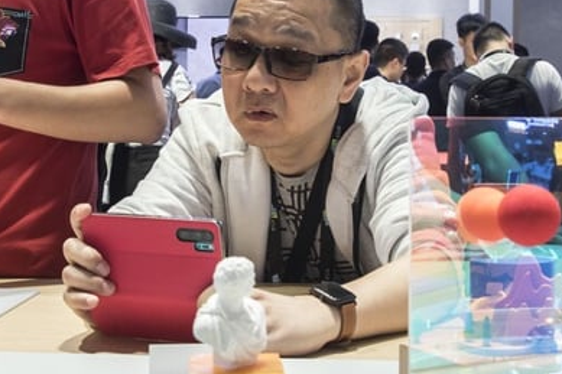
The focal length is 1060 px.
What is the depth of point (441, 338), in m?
0.816
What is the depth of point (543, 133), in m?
0.793
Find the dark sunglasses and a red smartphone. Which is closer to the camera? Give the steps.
Dark sunglasses: pixel (270, 58), depth ≈ 115.4 cm
Red smartphone: pixel (153, 273), depth ≈ 98.9 cm
Depths: 98.9 < 115.4
Answer: red smartphone
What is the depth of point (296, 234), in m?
1.251
